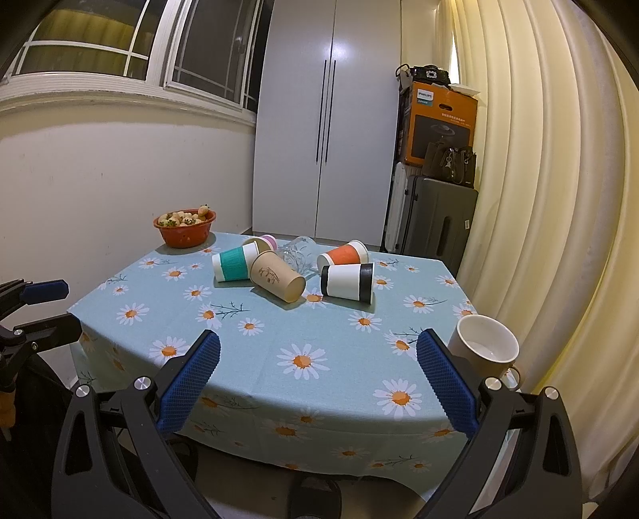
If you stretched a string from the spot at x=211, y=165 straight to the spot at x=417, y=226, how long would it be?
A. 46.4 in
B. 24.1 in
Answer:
A
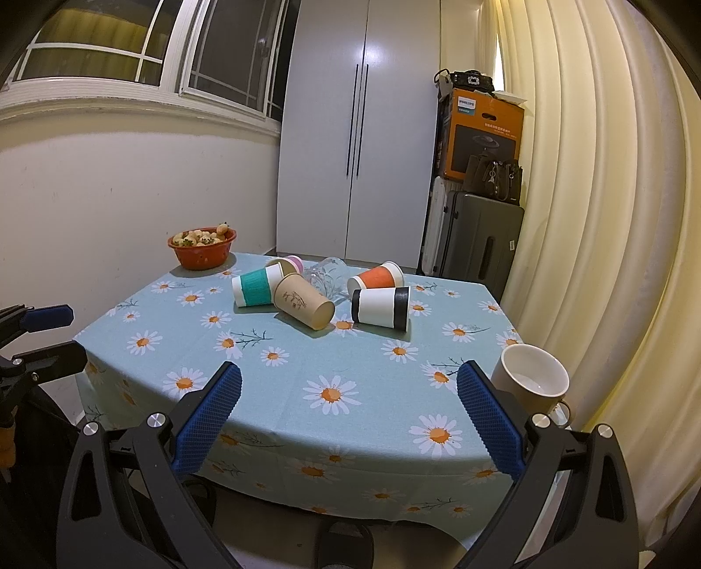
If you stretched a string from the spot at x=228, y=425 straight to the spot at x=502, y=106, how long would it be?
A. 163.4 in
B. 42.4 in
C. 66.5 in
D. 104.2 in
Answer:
C
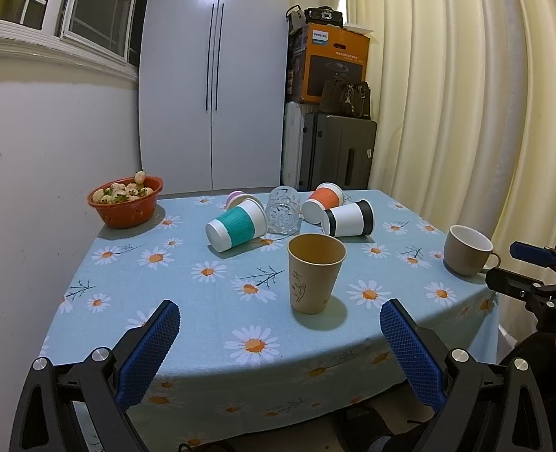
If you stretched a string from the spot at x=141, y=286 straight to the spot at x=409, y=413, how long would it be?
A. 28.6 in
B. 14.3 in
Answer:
A
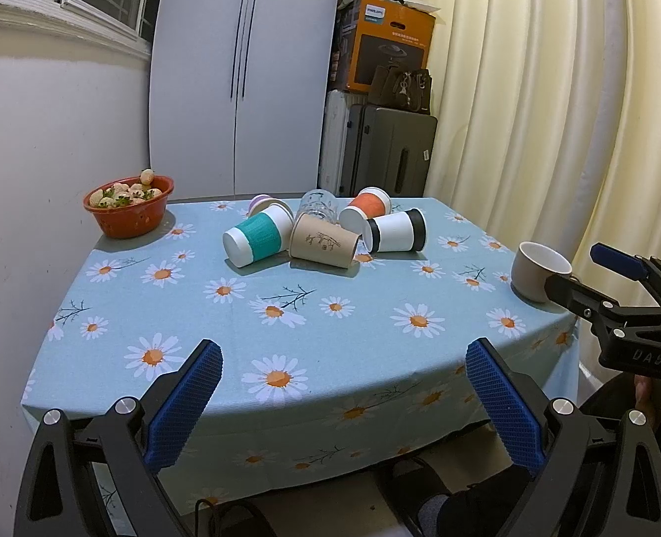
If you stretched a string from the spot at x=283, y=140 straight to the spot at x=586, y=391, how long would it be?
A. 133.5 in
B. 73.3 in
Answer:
B
